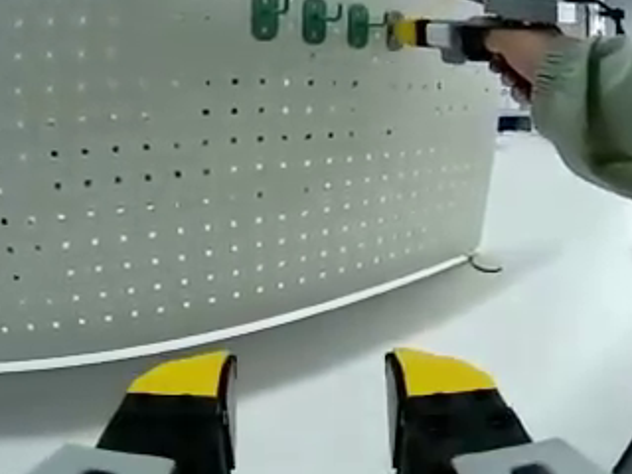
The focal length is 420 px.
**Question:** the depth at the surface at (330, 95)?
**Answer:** 15.1 inches

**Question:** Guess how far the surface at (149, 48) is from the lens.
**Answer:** 11.0 inches

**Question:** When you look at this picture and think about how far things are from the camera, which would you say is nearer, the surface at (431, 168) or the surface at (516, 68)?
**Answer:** the surface at (516, 68)

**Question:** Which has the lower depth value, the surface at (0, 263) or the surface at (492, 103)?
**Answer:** the surface at (0, 263)

